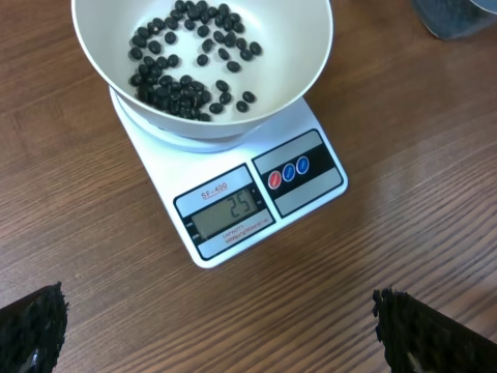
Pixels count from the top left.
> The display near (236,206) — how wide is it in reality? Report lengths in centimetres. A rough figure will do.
2cm
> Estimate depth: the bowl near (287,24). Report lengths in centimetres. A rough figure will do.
27cm
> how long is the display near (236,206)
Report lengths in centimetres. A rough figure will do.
5cm
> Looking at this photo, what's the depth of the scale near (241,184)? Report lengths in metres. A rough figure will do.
0.28m
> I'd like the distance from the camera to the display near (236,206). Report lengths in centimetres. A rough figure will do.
27cm
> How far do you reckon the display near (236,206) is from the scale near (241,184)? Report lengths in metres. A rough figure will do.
0.02m
